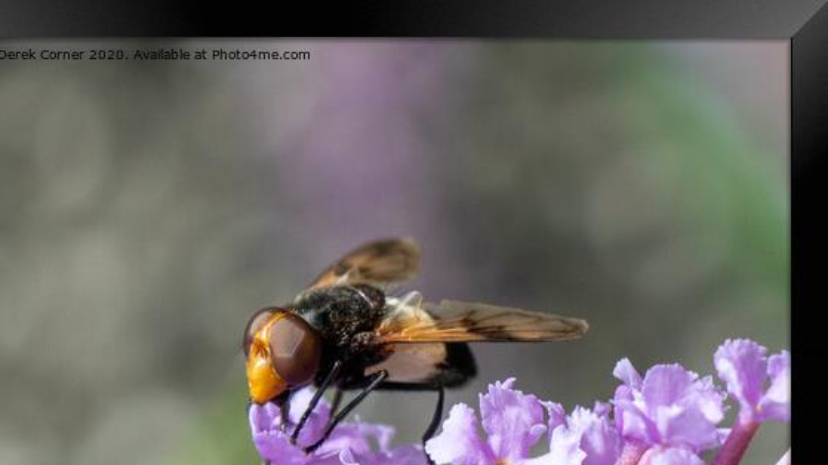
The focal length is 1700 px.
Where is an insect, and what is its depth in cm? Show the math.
Pixel: (376, 336)
Edge pixels: (243, 351), (584, 322)
Size in pixels = √((584 − 243)² + (351 − 322)²) = 342 px
Actual size ≈ 2.1 cm
Distance = focal length × actual size / size in pixels = 1700 × 2.1 / 342 = 10.4 cm
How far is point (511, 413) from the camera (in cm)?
9.2
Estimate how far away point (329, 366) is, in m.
0.105
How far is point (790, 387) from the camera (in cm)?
9.2
